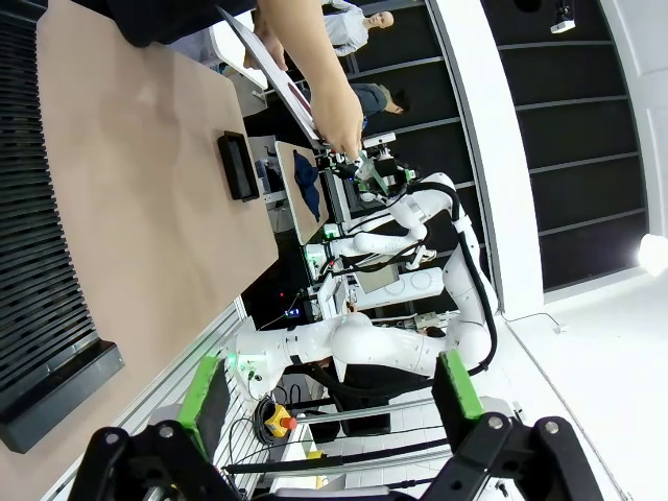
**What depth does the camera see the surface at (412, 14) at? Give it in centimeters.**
405 centimetres

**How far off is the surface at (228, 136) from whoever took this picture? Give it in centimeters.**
92 centimetres

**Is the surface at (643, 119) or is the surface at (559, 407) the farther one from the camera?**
The surface at (643, 119)

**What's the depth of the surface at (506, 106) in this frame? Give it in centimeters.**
408 centimetres

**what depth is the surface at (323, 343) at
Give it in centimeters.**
104 centimetres

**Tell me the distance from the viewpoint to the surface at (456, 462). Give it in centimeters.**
9 centimetres

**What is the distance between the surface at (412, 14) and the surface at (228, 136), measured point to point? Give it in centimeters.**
437 centimetres

